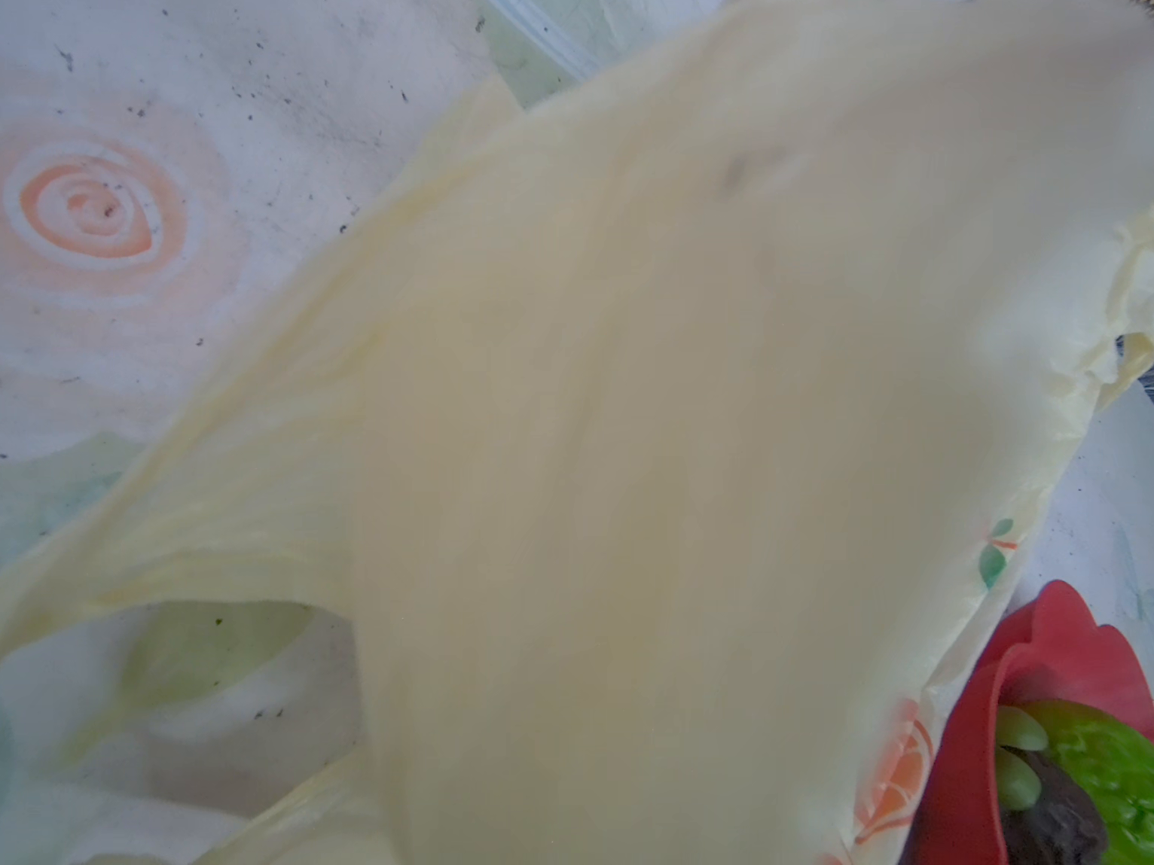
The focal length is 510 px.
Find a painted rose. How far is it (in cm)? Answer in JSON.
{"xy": [44, 248], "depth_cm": 12.3}
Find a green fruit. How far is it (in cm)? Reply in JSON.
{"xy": [1113, 762], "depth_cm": 24.3}
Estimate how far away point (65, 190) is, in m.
0.127
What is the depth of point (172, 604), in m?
0.121
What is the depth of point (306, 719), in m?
0.130
